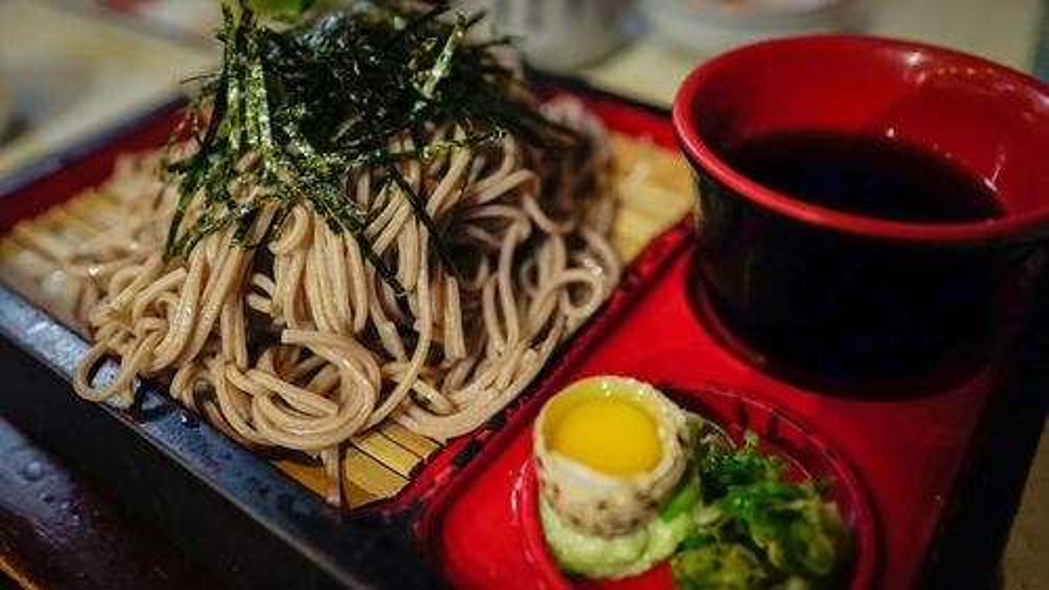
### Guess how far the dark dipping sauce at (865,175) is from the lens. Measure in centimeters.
31.1 centimeters.

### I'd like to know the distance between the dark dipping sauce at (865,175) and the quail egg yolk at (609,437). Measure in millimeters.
97 millimeters.

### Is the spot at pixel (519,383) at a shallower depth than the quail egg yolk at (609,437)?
No.

